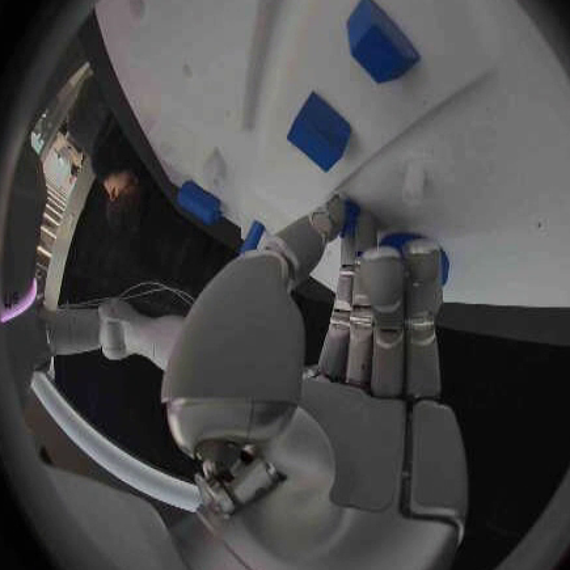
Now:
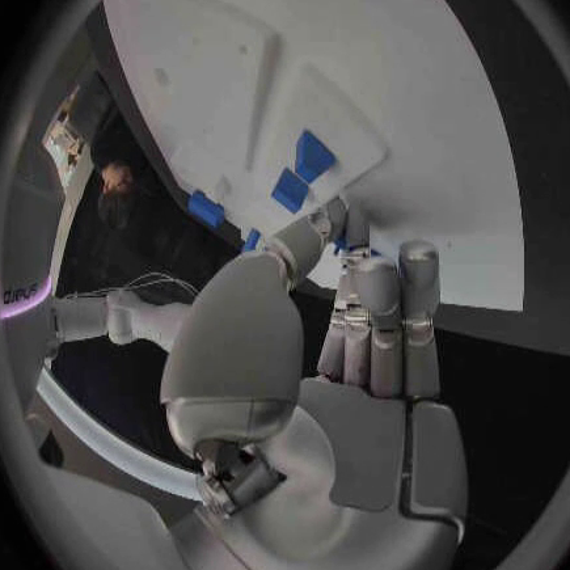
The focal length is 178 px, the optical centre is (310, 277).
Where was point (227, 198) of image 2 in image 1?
[222, 185]
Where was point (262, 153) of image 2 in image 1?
[269, 83]
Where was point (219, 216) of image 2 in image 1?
[214, 211]
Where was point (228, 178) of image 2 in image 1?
[221, 150]
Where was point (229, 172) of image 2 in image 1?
[221, 135]
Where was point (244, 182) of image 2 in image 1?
[241, 149]
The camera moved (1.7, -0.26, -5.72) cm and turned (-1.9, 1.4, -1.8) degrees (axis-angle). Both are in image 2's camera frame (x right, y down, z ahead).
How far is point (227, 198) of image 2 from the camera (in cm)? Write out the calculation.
Match in image 1: (222, 185)
Lens distortion: too large to triangulate
Depth ≈ 23.2 cm
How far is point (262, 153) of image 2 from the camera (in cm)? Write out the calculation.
Match in image 1: (269, 83)
Lens distortion: too large to triangulate
Depth ≈ 11.8 cm
